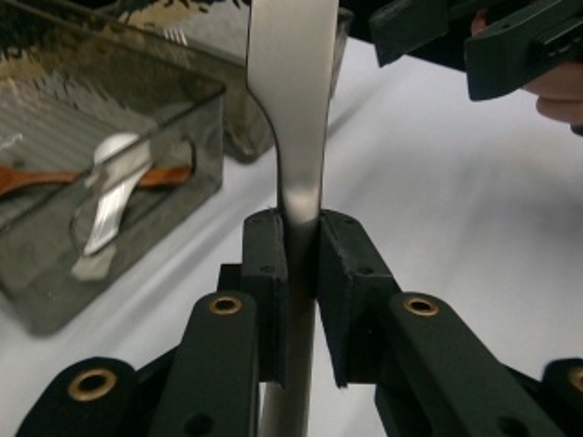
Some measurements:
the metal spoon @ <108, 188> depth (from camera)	17.7 cm
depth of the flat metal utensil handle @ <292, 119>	8.8 cm
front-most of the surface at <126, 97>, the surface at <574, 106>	The surface at <574, 106>
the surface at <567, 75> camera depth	22.2 cm
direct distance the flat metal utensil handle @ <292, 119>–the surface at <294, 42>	1.6 cm
